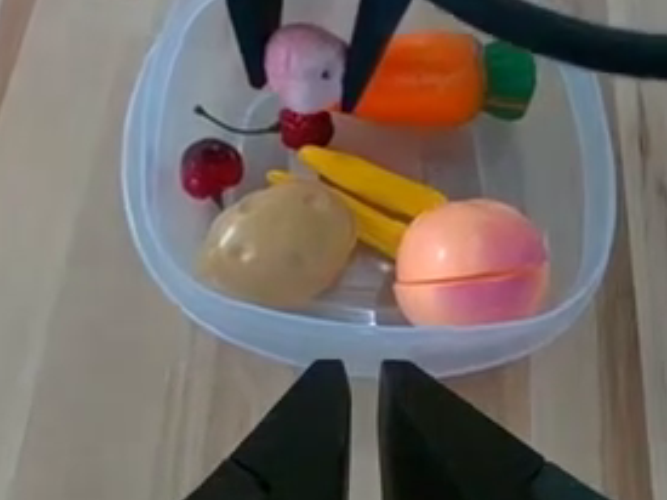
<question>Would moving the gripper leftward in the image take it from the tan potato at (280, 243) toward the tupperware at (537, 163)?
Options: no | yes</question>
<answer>no</answer>
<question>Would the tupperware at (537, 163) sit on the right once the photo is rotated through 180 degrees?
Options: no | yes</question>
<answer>no</answer>
